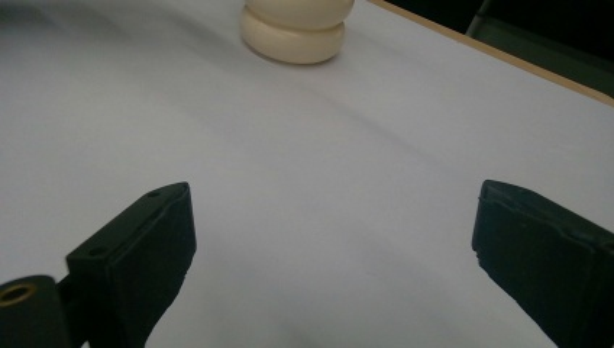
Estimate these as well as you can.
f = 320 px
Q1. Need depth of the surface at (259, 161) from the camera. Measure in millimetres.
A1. 200 millimetres

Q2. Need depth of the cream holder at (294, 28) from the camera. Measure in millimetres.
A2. 266 millimetres

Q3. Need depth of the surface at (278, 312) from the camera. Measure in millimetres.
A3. 140 millimetres

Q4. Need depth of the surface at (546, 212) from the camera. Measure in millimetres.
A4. 71 millimetres

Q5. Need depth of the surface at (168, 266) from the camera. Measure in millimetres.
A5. 76 millimetres

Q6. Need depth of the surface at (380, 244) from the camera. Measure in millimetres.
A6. 174 millimetres

